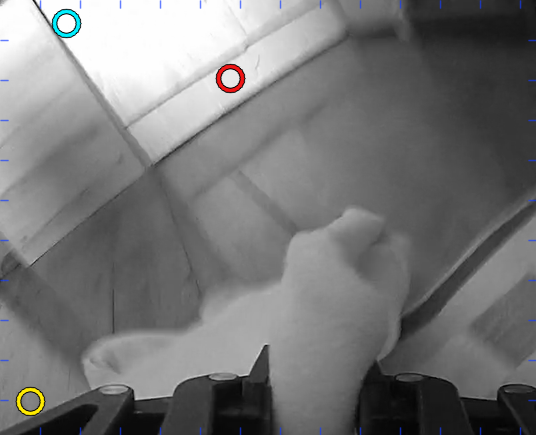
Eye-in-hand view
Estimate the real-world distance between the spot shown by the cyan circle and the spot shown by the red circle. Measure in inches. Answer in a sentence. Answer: The Euclidean distance from the spot shown by the cyan circle to the spot shown by the red circle measures 17.9 in.
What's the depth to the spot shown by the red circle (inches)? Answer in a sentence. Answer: The spot shown by the red circle lies at roughly 50.3 in from the camera.
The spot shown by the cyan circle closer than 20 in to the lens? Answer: no
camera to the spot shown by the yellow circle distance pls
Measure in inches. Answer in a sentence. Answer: Seen from the camera, the spot shown by the yellow circle lies at a depth of 24.4 in.
